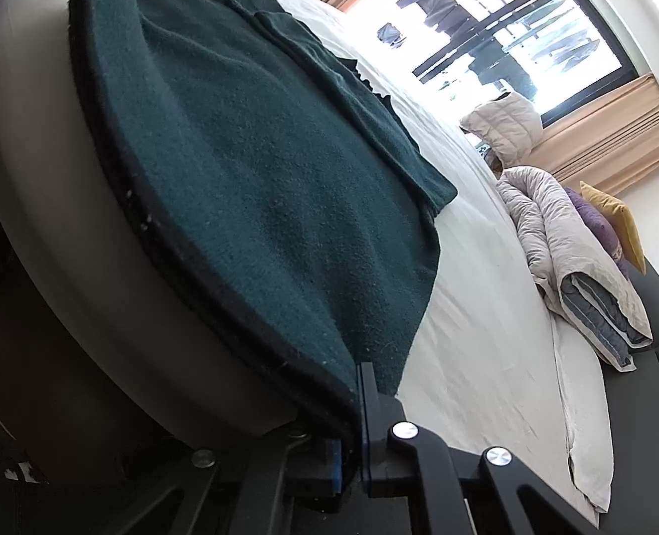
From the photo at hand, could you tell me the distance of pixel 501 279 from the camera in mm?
536

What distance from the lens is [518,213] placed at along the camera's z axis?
1.165 meters

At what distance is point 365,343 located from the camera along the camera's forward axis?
17.8 cm

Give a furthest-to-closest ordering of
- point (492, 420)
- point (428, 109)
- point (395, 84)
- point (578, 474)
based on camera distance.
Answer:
point (428, 109)
point (395, 84)
point (578, 474)
point (492, 420)

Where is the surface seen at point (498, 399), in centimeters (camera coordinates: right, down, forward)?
(19.6, 15.2, 29.4)

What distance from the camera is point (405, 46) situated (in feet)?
9.615

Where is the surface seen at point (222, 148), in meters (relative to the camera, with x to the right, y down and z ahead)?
(-0.062, -0.069, 0.160)

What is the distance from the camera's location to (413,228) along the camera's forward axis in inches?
12.33

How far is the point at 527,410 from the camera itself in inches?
14.00

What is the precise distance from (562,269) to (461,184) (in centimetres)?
50.2

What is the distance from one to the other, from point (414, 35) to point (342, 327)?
4.019m

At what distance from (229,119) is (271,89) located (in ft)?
0.244

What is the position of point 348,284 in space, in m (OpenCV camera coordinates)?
(0.012, 0.011, 0.188)

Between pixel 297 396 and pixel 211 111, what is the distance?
0.561ft

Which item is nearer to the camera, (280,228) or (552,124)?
(280,228)

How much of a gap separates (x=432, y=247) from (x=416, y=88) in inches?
41.48

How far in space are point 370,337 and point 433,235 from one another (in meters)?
0.187

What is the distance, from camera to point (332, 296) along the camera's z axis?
175mm

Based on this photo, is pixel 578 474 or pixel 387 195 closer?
pixel 387 195

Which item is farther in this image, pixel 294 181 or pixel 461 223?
pixel 461 223

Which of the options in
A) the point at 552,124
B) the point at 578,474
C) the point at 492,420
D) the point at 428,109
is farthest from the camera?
the point at 552,124

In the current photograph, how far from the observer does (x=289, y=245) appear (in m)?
0.165

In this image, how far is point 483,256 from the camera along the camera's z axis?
49.6 centimetres
